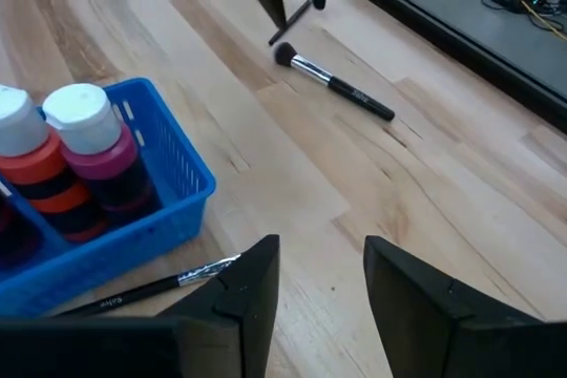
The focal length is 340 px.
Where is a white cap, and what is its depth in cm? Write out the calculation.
Location: (77, 105)
Opposite edges: (66, 86), (97, 152)
Apparent size = √((97 - 66)² + (152 - 86)²) = 73 px
Actual size ≈ 3.3 cm
Depth = focal length × actual size / apparent size = 340 × 3.3 / 73 = 15.4 cm
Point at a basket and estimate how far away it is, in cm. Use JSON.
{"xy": [70, 268], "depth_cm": 16.4}
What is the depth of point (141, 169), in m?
0.192
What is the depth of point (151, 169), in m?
0.258
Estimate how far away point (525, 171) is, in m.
0.288
